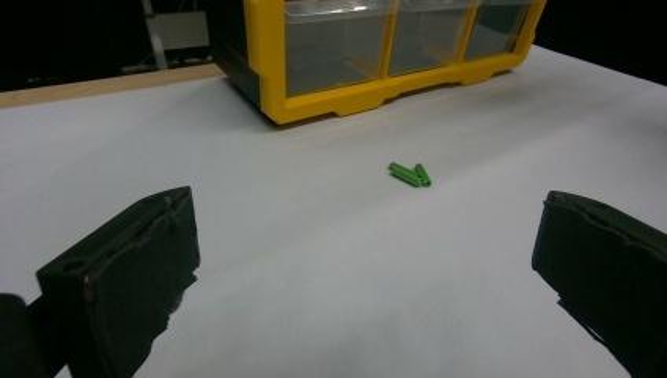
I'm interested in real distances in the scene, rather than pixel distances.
Can you estimate how far point column 545, row 196 is from point column 614, row 342?
Roughly 9.2 inches.
Given 20 inches, is point column 516, row 259 nearer the camera than that? (yes/no)
Yes.
Judging from the image, how far is point column 523, row 284 from point column 265, row 260?
Roughly 6.1 inches.
Hey, which is nearer the camera, point column 523, row 284 or point column 545, row 196?
Point column 523, row 284.
How far into the scene is point column 260, row 323, counting from the camera?
Roughly 6.8 inches.
Would point column 265, row 260 be more than 4 inches from the camera in this shot? (yes/no)
Yes.
For this image, determine the depth of point column 614, row 342.
Roughly 2.7 inches.
For the log: distance between point column 516, row 259 and point column 469, row 188?
Roughly 2.7 inches.
